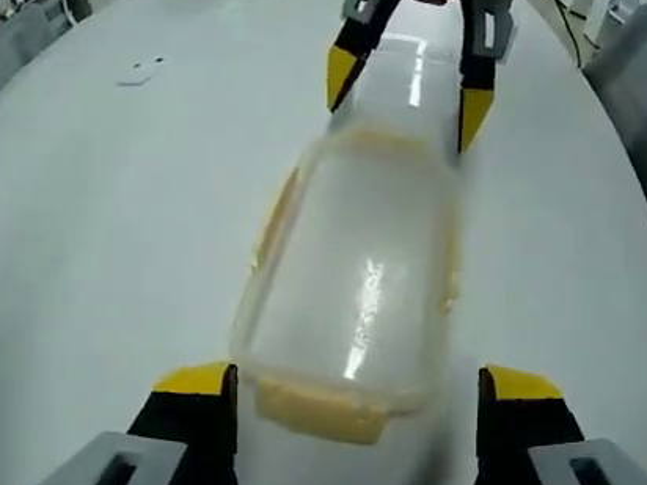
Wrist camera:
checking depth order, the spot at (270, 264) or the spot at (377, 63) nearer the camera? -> spot at (270, 264)
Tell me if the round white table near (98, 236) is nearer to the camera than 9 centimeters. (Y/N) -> N
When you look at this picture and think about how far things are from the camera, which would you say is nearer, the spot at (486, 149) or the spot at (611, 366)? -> spot at (611, 366)
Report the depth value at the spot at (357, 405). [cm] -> 14.8
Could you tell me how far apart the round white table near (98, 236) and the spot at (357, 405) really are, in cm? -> 21.3
